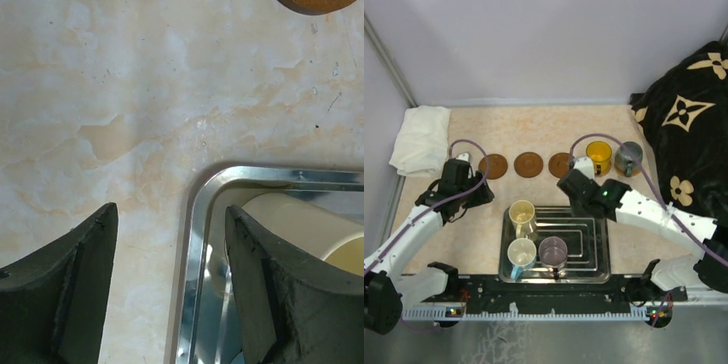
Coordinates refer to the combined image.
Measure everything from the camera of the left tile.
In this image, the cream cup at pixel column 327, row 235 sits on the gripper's right.
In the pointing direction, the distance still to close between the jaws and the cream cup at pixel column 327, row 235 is 12 mm.
